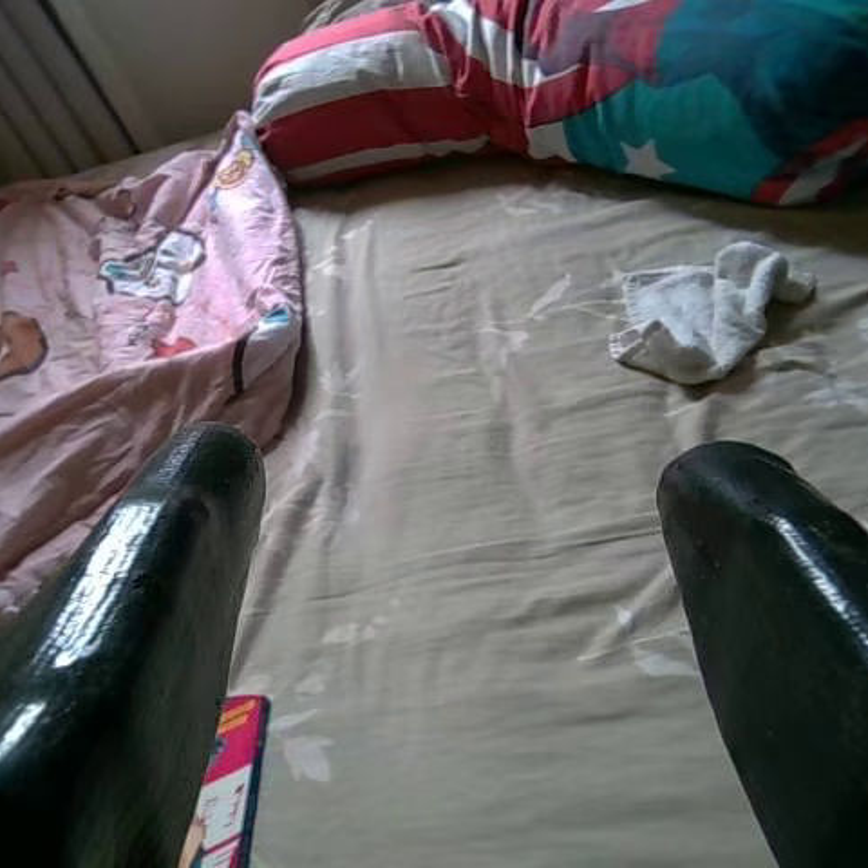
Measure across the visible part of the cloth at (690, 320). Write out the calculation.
Physical span ≈ 19.1 cm
Edge pixels: (610, 344), (815, 285)
Span in the image = √((815 - 610)² + (344 - 285)²) = 213 px
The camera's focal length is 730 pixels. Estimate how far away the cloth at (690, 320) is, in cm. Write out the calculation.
Depth = focal length × physical span / span in the image = 730 × 19.1 / 213 = 65.5 cm
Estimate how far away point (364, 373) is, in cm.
76.6
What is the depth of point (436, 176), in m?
0.989
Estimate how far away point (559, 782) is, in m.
0.438
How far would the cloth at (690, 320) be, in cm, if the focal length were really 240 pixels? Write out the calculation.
Depth = focal length × physical span / span in the image = 240 × 19.1 / 213 = 21.5 cm
